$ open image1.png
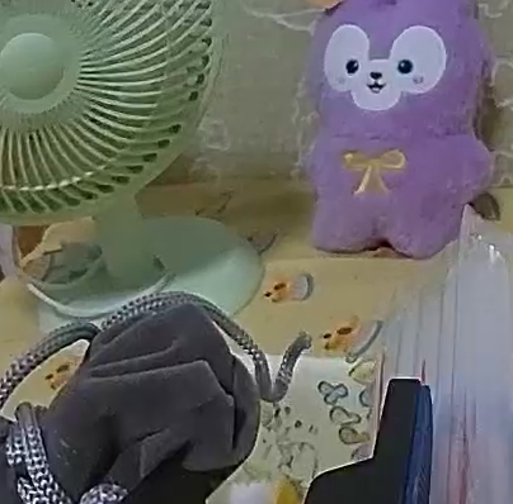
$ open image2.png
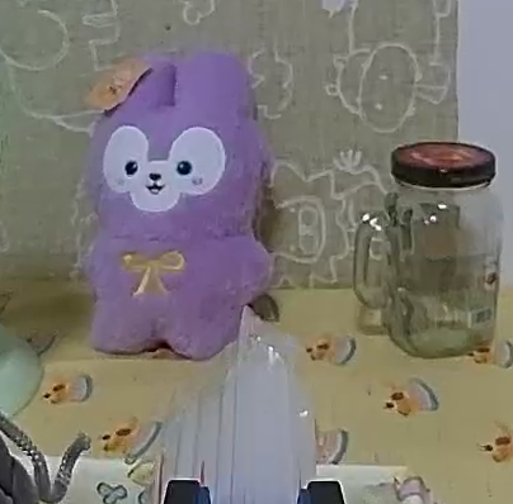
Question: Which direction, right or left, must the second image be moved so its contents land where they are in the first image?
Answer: right

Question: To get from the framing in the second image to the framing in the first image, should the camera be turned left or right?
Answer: left

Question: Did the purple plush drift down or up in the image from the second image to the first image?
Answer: up

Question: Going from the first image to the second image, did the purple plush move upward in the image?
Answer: no

